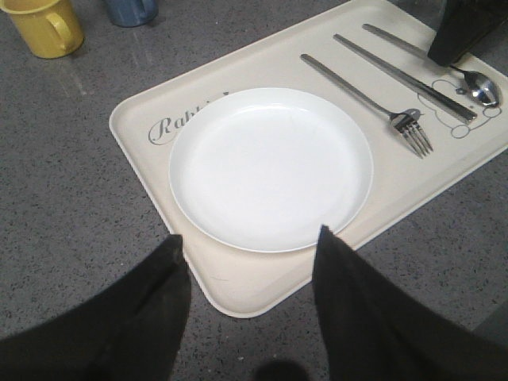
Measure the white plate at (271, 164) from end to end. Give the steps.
True span ~ 18.2 cm
Edges: (169, 170), (372, 170)
Span in the image = 372 - 169 = 203 px
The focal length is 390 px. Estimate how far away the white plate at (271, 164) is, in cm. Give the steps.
Distance from the camera = focal length * true span / span in the image = 390 * 18.2 / 203 = 35.0 cm
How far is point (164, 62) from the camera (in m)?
0.471
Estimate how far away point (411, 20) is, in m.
0.485
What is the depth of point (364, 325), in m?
0.083
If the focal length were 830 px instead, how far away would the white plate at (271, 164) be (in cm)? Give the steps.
Distance from the camera = focal length * true span / span in the image = 830 * 18.2 / 203 = 74.4 cm
